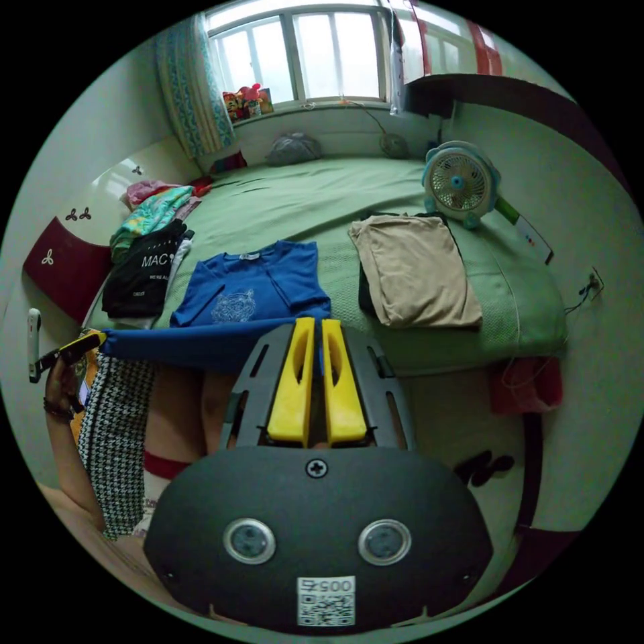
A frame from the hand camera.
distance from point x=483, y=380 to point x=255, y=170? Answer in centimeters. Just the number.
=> 208.8
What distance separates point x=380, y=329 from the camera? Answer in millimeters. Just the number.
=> 384
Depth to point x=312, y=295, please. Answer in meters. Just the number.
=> 0.419
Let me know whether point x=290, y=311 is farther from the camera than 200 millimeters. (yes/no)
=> yes
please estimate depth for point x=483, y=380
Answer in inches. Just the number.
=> 29.3
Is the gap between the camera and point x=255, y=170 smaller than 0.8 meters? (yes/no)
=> no
